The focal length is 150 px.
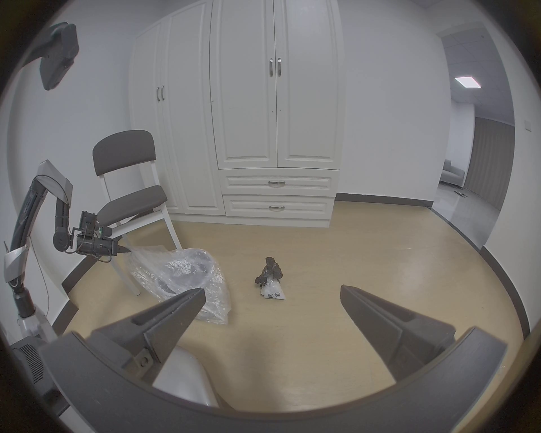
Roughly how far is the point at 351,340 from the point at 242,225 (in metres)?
0.995

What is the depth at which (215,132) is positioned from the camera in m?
0.809

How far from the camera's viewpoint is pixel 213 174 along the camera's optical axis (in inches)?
37.72

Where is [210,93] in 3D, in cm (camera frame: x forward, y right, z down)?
(68.3, -36.5, -74.7)

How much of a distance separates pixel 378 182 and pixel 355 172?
1.033 feet

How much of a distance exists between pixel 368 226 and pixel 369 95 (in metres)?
1.223

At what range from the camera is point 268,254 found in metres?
0.860

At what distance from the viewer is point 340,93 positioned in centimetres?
61.9

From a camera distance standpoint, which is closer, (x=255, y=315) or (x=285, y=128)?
(x=255, y=315)

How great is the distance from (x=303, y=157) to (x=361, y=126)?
0.871 metres

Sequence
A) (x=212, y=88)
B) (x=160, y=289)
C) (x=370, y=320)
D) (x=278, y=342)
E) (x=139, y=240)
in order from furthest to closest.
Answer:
(x=139, y=240) → (x=212, y=88) → (x=278, y=342) → (x=160, y=289) → (x=370, y=320)

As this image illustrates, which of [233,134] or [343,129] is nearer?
[343,129]

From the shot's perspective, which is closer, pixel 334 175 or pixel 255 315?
pixel 255 315

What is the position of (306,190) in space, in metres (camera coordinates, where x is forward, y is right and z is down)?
(0.932, 0.239, -0.175)

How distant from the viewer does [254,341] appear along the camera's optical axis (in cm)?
44.6

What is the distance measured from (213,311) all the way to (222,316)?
0.096 ft

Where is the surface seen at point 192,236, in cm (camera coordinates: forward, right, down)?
(101.8, -58.1, 14.9)

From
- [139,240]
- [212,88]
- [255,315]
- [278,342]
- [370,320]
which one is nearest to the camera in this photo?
[370,320]

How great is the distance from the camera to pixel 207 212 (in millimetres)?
1126

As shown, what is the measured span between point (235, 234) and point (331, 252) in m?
0.667

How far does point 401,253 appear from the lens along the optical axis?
2.550ft

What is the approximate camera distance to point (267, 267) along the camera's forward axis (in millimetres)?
617

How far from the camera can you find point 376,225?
1082 mm
